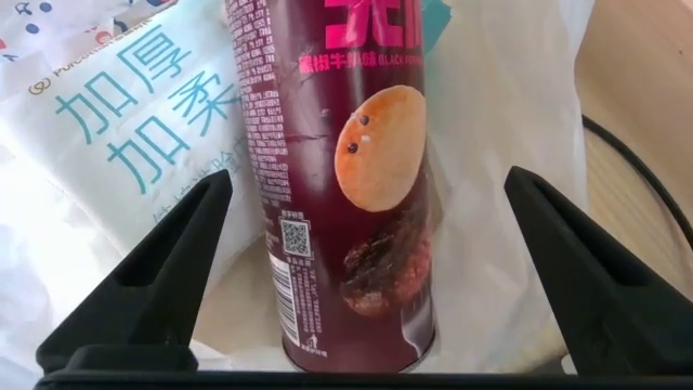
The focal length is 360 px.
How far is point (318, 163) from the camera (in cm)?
10.4
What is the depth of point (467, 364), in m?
0.190
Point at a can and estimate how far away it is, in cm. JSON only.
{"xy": [347, 185], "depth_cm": 10.5}
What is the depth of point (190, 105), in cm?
13.9
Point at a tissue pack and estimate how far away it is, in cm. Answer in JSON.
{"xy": [119, 119], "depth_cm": 13.5}
